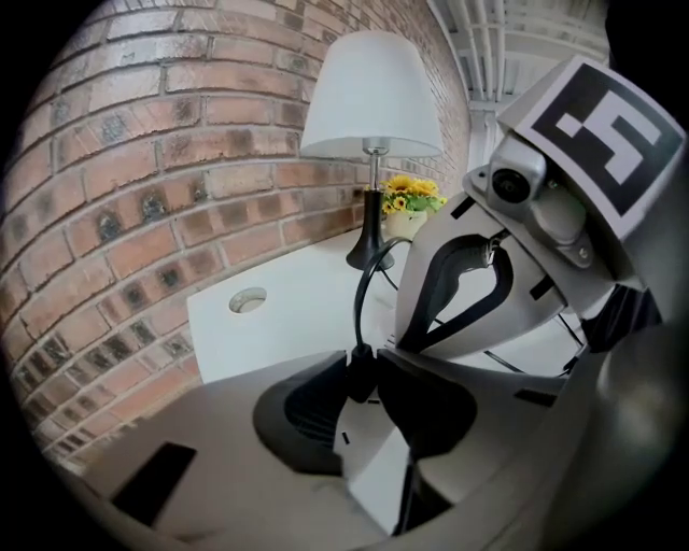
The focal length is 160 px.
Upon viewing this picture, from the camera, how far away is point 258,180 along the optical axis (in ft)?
0.789

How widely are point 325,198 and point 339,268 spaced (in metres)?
0.196

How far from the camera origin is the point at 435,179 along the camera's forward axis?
3.315 ft

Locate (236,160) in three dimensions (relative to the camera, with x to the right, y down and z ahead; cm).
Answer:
(-19.3, -17.6, 19.7)

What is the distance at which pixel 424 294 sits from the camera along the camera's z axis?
3.99 inches

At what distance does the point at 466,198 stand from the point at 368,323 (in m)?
0.153

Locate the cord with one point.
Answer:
[357,296]

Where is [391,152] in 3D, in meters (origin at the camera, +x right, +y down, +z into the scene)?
(0.057, -0.190, 0.225)

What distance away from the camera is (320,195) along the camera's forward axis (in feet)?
1.174

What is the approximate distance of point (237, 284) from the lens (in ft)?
0.779

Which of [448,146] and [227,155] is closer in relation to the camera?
[227,155]

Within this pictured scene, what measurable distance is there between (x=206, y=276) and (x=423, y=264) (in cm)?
32.3

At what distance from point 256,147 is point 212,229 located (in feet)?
0.513

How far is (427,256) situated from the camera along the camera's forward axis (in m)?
0.102

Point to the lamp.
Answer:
(371, 98)

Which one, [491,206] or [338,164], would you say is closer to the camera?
[491,206]

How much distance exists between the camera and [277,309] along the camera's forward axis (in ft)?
0.647

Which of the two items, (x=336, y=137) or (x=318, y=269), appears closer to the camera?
(x=336, y=137)

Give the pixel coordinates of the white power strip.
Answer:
[366,451]

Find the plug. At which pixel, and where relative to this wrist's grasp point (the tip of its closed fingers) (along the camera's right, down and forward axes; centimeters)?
[361,378], offset (-0.4, 2.1, -1.0)

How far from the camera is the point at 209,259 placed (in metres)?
0.218
